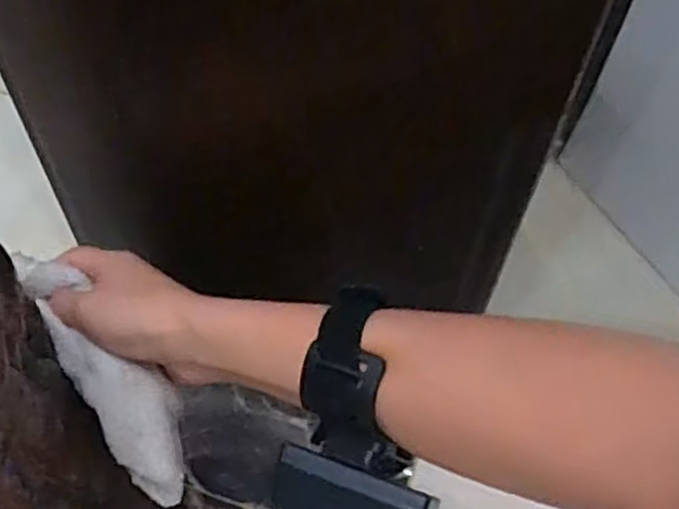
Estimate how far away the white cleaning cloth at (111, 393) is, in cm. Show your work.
Edges: (34, 257), (178, 505)
Actual span ≈ 15.4 cm
Span in the image = √((178 − 34)² + (505 − 257)²) = 287 px
Focal length ≈ 760 px
Depth = focal length × actual span ÷ span in the image = 760 × 15.4 ÷ 287 = 40.8 cm
